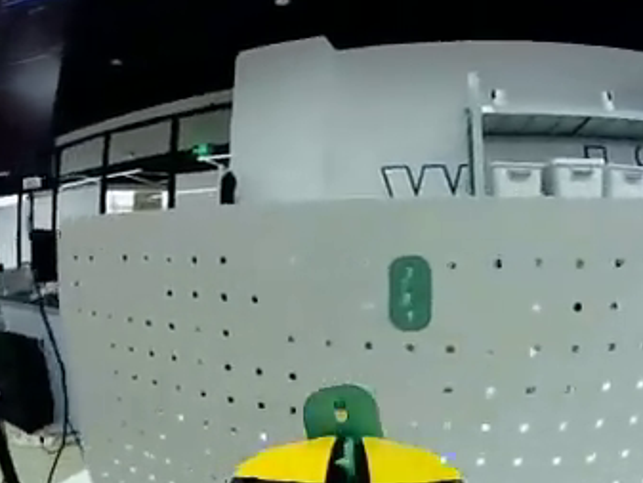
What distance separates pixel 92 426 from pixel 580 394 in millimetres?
437

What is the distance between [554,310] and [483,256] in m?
0.054

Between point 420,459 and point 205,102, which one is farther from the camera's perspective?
point 205,102

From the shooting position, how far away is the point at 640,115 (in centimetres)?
169.6

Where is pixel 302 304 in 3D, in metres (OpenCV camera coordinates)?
(-0.012, 0.040, 0.257)

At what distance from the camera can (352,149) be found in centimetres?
273.2

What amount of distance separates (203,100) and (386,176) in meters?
2.168

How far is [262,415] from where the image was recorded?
0.269 m

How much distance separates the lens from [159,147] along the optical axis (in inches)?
153.18

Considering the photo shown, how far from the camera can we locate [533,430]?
206mm

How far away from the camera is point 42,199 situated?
425.8 centimetres

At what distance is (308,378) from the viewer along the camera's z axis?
25.6cm

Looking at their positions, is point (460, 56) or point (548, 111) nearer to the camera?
point (548, 111)

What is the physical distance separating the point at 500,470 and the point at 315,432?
0.171 metres

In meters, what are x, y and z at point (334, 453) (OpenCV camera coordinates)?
(0.003, 0.056, 0.096)

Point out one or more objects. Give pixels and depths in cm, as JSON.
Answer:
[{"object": "green hook", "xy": [342, 417], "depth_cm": 12.5}, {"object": "similar green plate", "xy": [411, 293], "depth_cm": 23.3}]

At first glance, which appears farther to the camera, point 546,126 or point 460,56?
point 460,56

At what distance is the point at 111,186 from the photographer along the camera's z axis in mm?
4134
